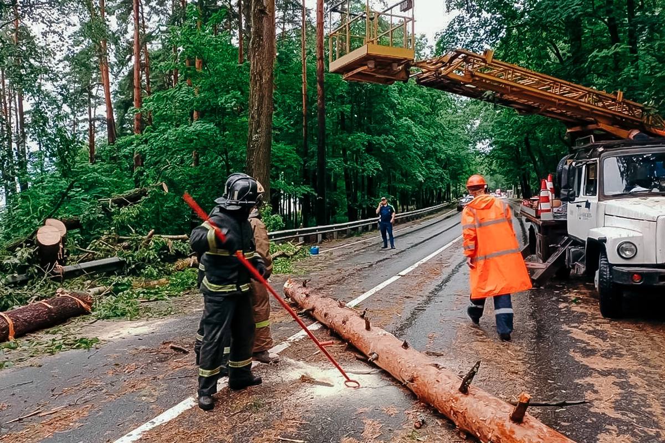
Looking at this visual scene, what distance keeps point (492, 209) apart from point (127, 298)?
22.5 feet

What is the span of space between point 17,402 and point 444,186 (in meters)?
52.2

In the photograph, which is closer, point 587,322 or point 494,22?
point 587,322

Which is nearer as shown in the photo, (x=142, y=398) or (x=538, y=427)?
(x=538, y=427)

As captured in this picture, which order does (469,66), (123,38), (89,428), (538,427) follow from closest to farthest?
(538,427), (89,428), (469,66), (123,38)

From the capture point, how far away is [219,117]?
1783cm

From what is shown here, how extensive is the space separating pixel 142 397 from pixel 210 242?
1.66 m

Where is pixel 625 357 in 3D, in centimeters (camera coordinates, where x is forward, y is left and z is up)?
(522, -319, -148)

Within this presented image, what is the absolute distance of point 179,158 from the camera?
57.6 feet

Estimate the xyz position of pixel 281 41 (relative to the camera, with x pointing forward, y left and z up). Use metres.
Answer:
(24.94, 2.67, 9.39)

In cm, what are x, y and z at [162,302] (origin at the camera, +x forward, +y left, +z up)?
(916, 326, -154)

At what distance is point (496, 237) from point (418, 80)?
16.4 feet

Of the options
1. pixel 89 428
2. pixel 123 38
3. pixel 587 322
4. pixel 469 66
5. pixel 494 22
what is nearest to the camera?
pixel 89 428

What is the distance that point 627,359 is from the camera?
203 inches

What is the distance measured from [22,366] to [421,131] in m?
26.9

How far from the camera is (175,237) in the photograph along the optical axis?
1270cm

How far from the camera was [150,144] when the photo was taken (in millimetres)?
17188

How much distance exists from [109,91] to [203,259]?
23.7 metres

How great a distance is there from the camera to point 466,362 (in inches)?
203

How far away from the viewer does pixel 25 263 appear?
954 cm

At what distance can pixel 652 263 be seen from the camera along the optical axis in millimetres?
6074

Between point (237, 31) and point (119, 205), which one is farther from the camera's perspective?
point (237, 31)

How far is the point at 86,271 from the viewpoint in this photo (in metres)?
10.0
